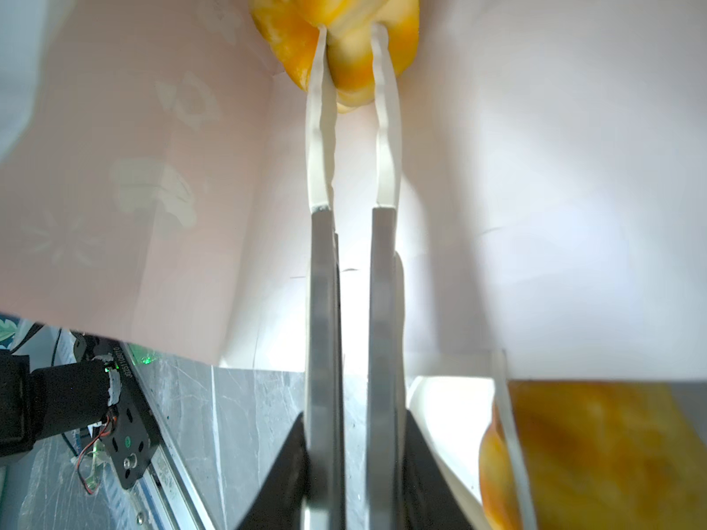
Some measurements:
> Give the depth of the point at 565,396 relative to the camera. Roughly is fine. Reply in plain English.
The depth of the point at 565,396 is 10 centimetres.
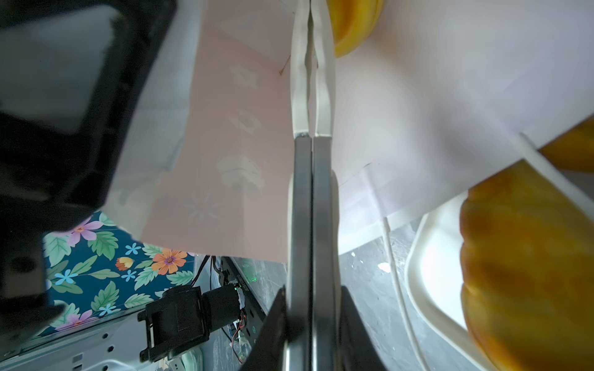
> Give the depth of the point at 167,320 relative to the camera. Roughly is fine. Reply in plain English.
The depth of the point at 167,320 is 30 centimetres.
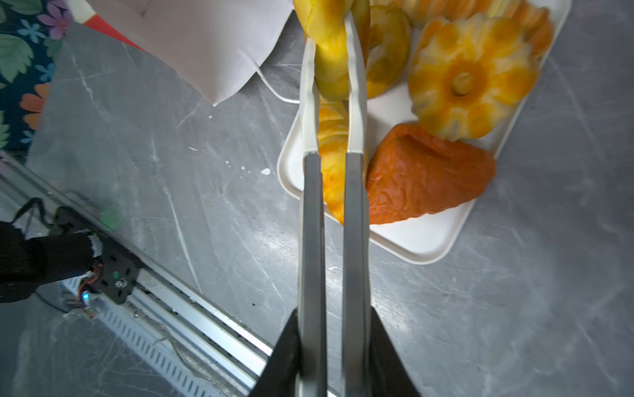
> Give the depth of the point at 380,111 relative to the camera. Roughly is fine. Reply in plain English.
The depth of the point at 380,111 is 26 centimetres.
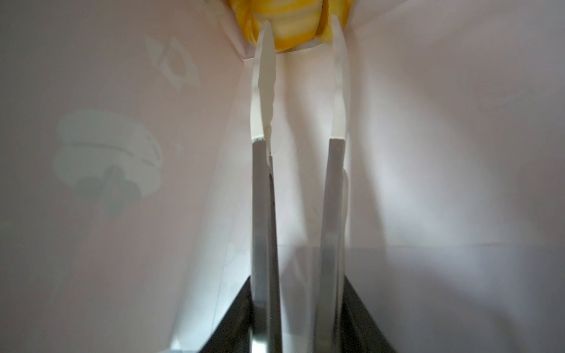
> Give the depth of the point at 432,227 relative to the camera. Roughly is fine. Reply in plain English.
The depth of the point at 432,227 is 10 centimetres.
